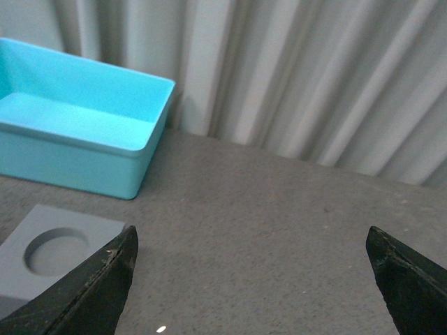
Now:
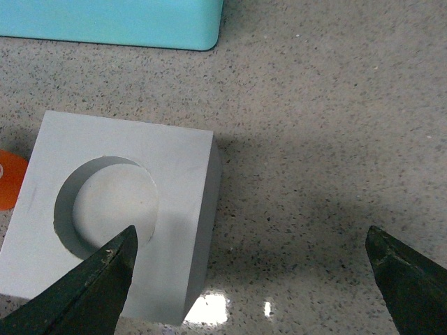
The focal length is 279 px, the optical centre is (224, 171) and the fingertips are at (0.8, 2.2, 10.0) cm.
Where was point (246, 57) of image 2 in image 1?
[151, 206]
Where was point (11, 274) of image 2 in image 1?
out of view
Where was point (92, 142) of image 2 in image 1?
[57, 221]
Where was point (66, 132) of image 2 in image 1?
[43, 215]
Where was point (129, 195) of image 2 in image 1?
[69, 252]
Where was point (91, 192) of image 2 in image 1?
[46, 249]
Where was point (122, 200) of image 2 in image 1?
[64, 255]
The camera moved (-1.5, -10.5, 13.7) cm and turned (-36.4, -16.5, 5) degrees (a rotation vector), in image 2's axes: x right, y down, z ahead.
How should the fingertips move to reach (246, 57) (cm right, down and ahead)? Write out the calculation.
In image 1: (151, 206)
Lens distortion: small
Without the rotation = (151, 206) rotated by (36.4, 16.5, -5) degrees = (227, 19)
Shift in y = 19 - 57 = -38 px
Pixels from centre = 19 - 171 = -152 px
Depth = (focal length * move down - pixels from centre * move ahead) / shift = (279 * (-10.5) - (-152) * 13.7) / (-38) = (-2929.5 - (-2082.4)) / (-38) = -847.1 / (-38) = 22.3 cm
Right of the camera = (x - centre x) * depth / focal length = (246 - 224) * 22.3 / 279 = 1.8 cm
Down from the camera = (y - centre y) * depth / focal length = (57 - 171) * 22.3 / 279 = -9.1 cm
Offset = (right, down, depth) - fingertips = (1.8, -9.1, 22.3) - (0.8, 2.2, 10.0) = (1.0, -11.3, 12.3) cm
Would closing now pinch that exact spot? no
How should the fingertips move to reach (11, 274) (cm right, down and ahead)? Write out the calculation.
In image 1: out of view, so can't triangulate
Depth by eye: about 12.3 cm
Right of the camera = (x - centre x) * depth / focal length = (11 - 224) * 12.3 / 279 = -9.4 cm
Down from the camera = (y - centre y) * depth / focal length = (274 - 171) * 12.3 / 279 = 4.5 cm
Offset = (right, down, depth) - fingertips = (-9.4, 4.5, 12.3) - (0.8, 2.2, 10.0) = (-10.2, 2.3, 2.3) cm
Would closing now pinch that exact spot? no
